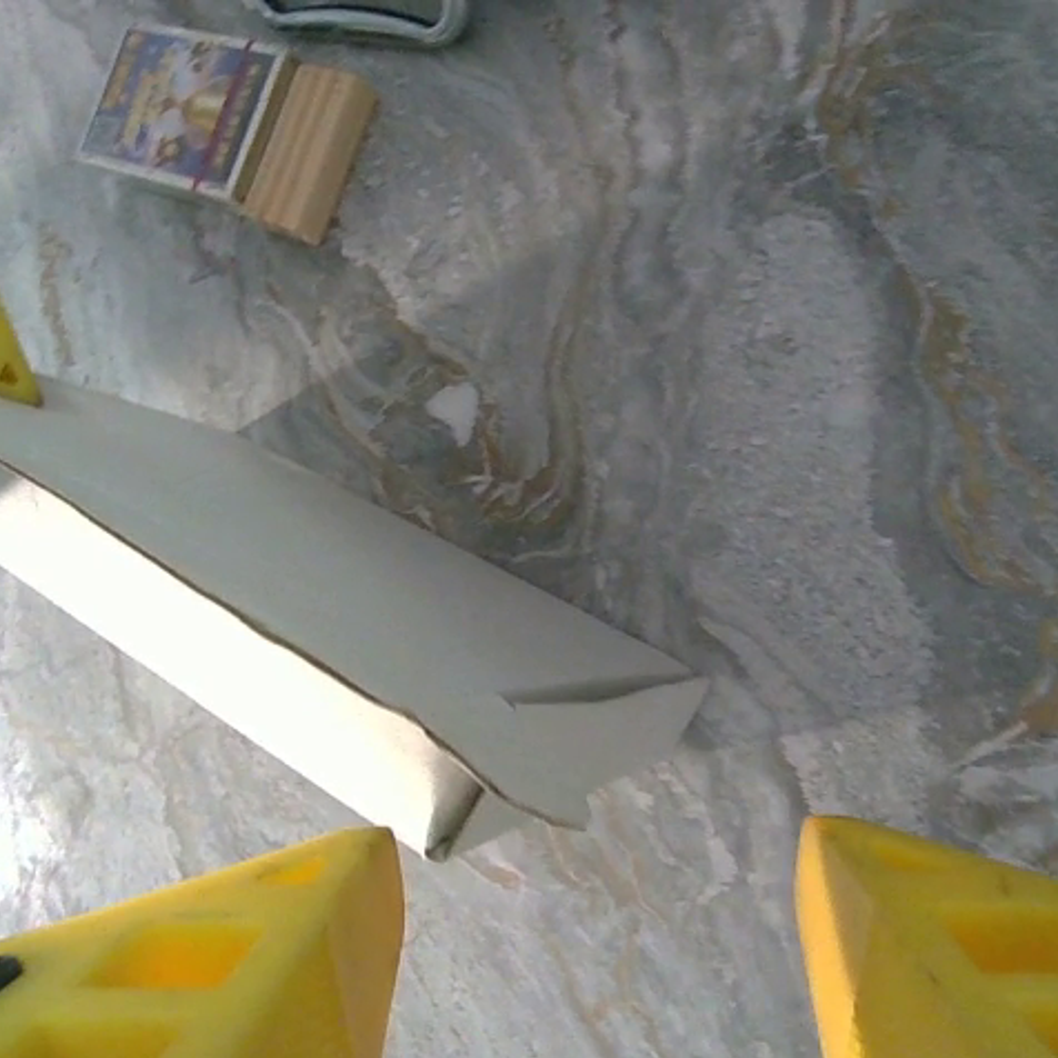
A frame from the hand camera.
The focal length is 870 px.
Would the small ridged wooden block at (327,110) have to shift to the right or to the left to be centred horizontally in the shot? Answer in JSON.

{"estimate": "right"}

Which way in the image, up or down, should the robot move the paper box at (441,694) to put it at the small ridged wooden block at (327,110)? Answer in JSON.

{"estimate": "up"}

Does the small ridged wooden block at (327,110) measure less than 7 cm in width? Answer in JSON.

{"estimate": true}

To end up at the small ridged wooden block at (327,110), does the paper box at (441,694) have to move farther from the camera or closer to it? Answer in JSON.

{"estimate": "farther"}

